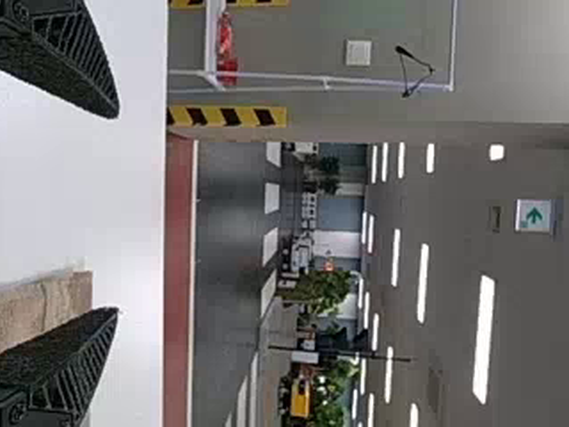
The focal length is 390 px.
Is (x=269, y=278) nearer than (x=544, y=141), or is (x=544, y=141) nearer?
(x=544, y=141)

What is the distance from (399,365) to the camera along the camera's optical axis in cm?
755.5

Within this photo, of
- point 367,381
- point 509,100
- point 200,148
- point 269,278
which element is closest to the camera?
point 509,100

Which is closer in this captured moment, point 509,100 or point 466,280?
point 509,100

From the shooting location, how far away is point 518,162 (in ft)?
11.28

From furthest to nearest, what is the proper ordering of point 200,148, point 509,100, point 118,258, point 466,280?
point 466,280, point 200,148, point 509,100, point 118,258

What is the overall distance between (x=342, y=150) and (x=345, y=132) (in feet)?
32.16

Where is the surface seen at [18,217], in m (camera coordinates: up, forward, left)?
(-0.003, 0.273, 0.195)

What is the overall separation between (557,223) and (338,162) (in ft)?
30.48

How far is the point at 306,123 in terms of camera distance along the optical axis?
2097 millimetres

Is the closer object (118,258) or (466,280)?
(118,258)

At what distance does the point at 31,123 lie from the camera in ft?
0.92

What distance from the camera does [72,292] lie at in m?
0.33

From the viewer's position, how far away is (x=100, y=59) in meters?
0.17

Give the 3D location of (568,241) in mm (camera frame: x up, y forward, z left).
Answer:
(-191, 2720, -1965)

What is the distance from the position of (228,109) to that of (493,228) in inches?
119.19

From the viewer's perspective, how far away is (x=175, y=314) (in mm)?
2827

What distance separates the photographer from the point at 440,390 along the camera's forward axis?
518.2cm

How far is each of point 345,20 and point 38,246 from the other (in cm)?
208.1

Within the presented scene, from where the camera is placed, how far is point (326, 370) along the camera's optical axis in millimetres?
11484

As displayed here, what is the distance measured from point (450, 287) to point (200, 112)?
13.856 feet

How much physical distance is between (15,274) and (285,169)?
351.25 inches

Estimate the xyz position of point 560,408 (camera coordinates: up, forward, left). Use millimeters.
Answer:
(-1341, 2701, -1900)
